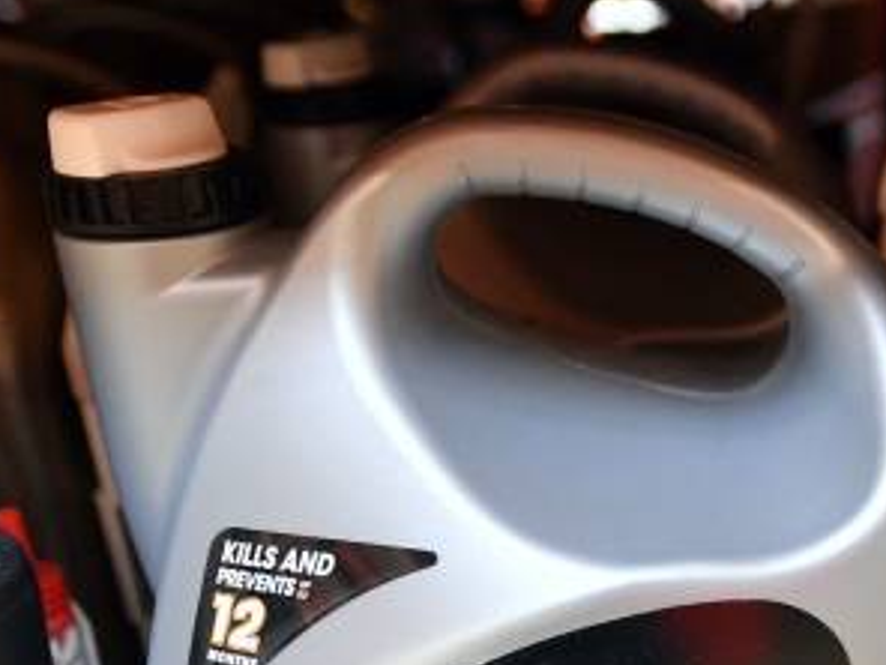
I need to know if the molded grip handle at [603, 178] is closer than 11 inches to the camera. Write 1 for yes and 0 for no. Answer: 0
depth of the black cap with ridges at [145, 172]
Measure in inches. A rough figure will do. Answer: About 28 inches
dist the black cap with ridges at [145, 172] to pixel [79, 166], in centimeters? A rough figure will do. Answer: About 2 centimeters
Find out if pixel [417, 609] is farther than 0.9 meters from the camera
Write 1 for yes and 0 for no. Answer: 0
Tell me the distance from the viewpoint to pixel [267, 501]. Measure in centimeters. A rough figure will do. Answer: About 69 centimeters
